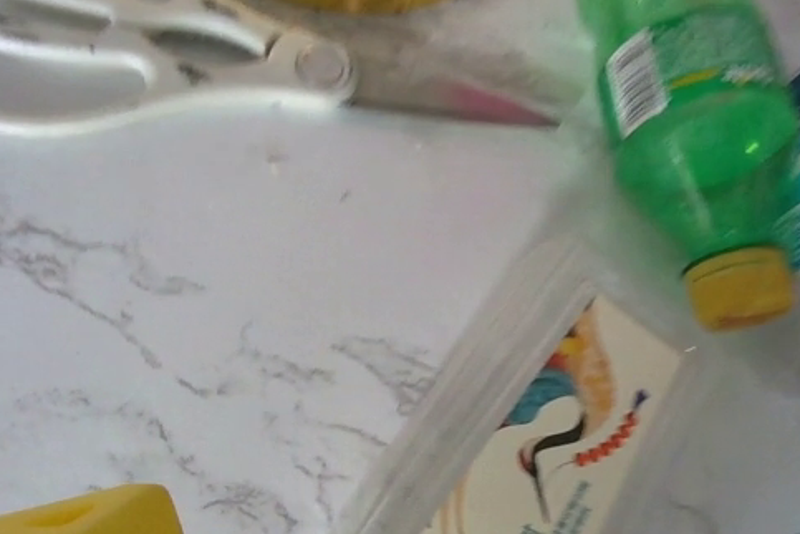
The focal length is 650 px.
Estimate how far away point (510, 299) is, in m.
0.21
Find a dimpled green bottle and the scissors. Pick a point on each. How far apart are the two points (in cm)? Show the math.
Dimpled green bottle: at (701, 116), depth ≈ 19.4 cm
Scissors: at (45, 14), depth ≈ 19.6 cm
Difference in the image plane ≈ 20.2 cm
Depth difference = 19.6 - 19.4 = 0.2 cm
Total distance = √(difference in the image plane² + depth difference²) = √(20.2² + 0.2²) = 20.2 cm
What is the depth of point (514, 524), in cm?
12.9
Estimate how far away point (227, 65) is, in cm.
20.9
